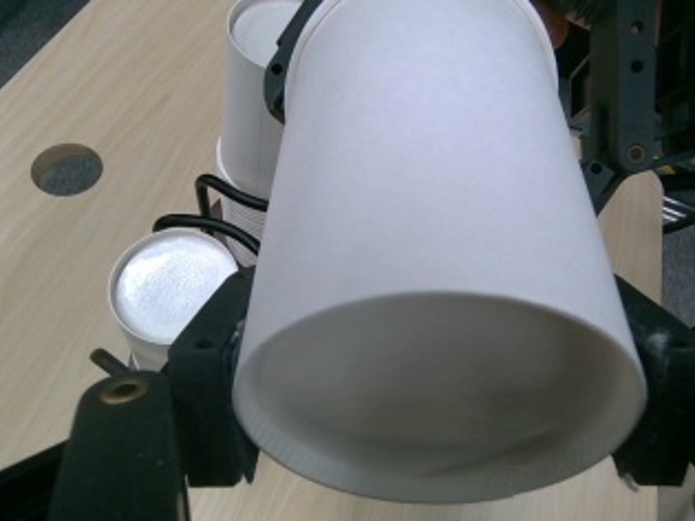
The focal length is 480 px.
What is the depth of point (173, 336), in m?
0.201
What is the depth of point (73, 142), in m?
0.385
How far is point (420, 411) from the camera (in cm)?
8.2
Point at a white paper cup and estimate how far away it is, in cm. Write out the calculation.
Location: (173, 270)
Opposite edges: (124, 335), (200, 234)
Apparent span = √((200 − 124)² + (335 − 234)²) = 126 px
True span ≈ 5.4 cm
Depth = focal length × true span ÷ apparent span = 480 × 5.4 ÷ 126 = 20.6 cm
